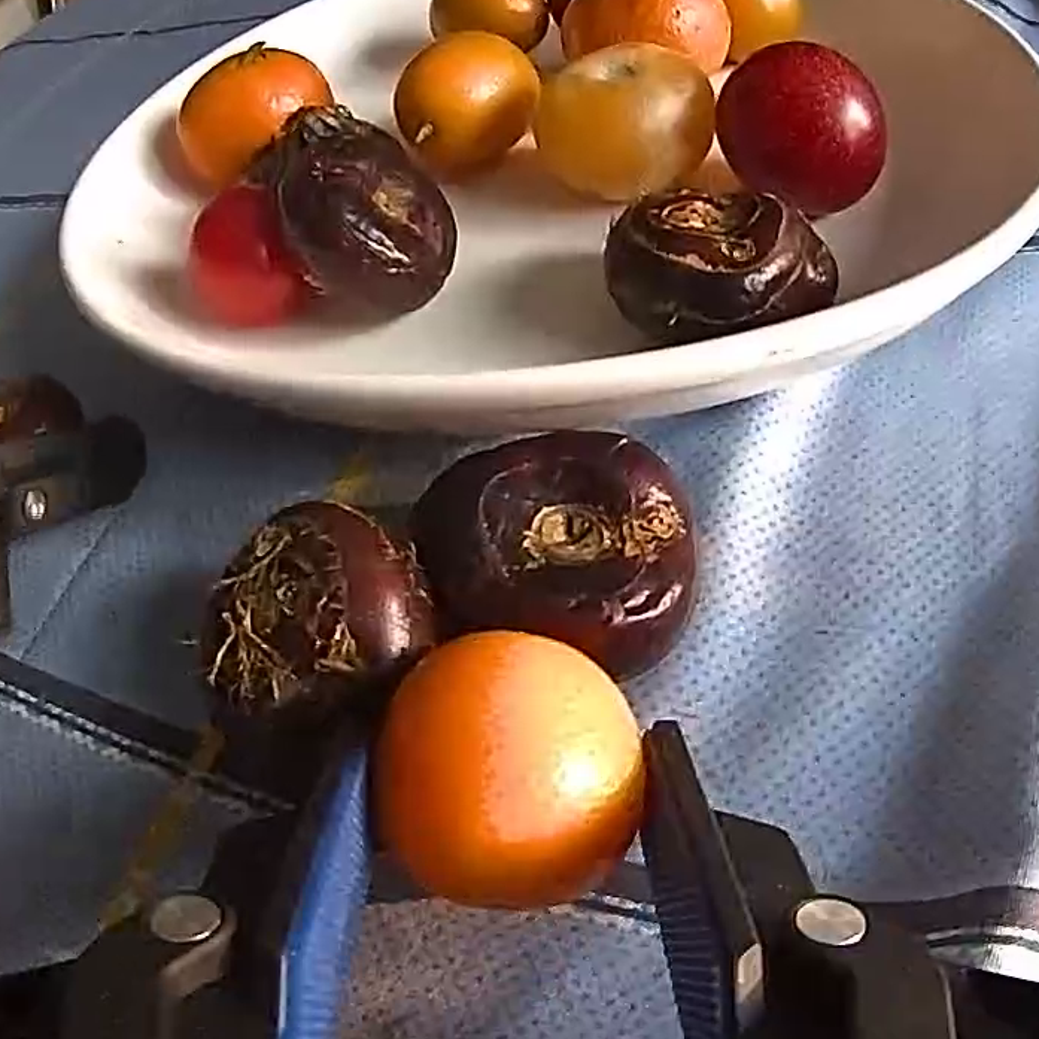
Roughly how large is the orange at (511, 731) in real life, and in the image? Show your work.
Physical span ≈ 3.5 cm
Edges: (499, 910), (518, 632)
Span in the image = sqrt((518 - 499)^2 + (910 - 632)^2) = 279 px
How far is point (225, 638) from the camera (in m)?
0.130
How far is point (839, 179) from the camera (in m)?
0.179
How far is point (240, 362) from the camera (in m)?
0.146
